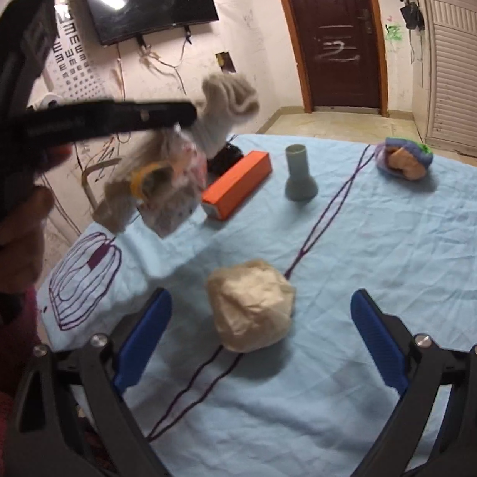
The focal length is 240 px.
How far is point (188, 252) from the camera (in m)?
0.202
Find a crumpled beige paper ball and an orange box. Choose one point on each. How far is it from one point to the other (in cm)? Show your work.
Crumpled beige paper ball: pixel (251, 304), depth ≈ 11.8 cm
Orange box: pixel (236, 183), depth ≈ 22.7 cm
Offset in the image plane ≈ 8.6 cm
Depth offset = 22.7 - 11.8 = 10.9 cm
Straight-line distance = √(offset in the image plane² + depth offset²) = √(8.6² + 10.9²) = 13.9 cm
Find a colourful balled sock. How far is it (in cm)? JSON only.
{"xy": [404, 163], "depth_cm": 19.2}
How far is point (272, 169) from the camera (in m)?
0.264
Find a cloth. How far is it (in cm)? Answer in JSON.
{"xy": [227, 94], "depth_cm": 13.1}
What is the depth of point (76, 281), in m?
0.208
